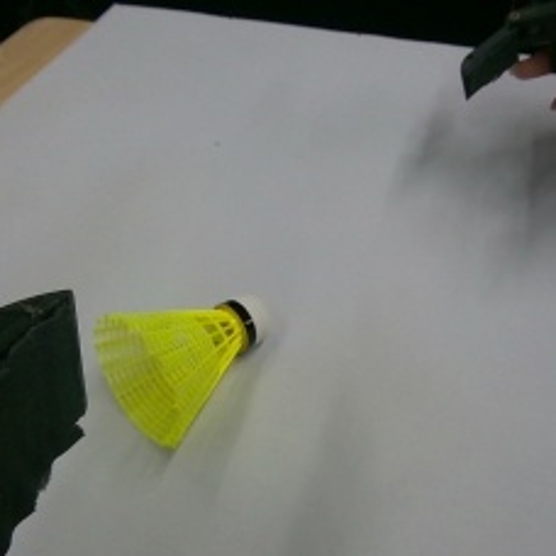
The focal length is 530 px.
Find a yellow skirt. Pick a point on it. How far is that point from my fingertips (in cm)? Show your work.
Where the fingertips would meet: pixel (337, 328), depth: about 11.4 cm
Yellow skirt: pixel (169, 362), depth: about 21.5 cm
Forward = object depth - fingertip depth = 21.5 - 11.4 = 10.1 cm
Right of the fingertips: about -6.0 cm
Down from the fingertips: about 2.1 cm
Distance = sqrt(forward^2 + right^2 + down^2) = sqrt(10.1^2 + (-6.0)^2 + 2.1^2) = 11.9 cm
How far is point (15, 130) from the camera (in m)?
0.396
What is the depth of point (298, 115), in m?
0.404
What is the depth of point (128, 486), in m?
0.230
